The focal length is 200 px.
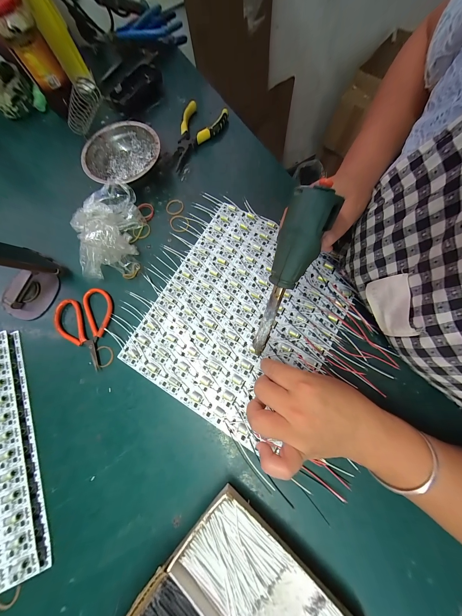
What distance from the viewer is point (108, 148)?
0.34m

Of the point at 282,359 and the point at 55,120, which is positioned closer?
the point at 282,359

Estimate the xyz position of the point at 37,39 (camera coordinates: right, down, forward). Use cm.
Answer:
(-29.8, -41.3, 30.6)

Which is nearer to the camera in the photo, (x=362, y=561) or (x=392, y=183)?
(x=392, y=183)

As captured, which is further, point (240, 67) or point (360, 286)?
point (240, 67)

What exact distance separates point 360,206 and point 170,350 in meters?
0.28

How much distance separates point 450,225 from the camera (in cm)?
15.4

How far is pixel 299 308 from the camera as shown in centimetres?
27.8

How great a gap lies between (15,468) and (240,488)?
269 mm

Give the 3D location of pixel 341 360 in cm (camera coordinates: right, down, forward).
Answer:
(14.1, 6.7, 25.5)

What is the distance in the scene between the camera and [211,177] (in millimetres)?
345

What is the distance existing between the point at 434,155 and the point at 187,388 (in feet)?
1.07

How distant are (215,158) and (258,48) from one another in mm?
418

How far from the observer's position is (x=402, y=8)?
0.58 m

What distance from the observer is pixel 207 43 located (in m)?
0.45

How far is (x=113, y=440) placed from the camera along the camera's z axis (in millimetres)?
251

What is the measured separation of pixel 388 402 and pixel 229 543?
24.1 centimetres

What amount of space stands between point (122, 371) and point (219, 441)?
0.16m

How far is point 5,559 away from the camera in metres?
0.21

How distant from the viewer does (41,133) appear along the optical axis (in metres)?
0.41

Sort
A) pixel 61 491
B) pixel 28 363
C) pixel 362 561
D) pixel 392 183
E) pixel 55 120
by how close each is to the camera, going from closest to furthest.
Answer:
pixel 392 183
pixel 362 561
pixel 61 491
pixel 28 363
pixel 55 120

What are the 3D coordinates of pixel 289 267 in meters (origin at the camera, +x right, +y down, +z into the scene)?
(0.055, -0.038, 0.186)

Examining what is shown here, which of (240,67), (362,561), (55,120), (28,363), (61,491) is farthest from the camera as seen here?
(240,67)
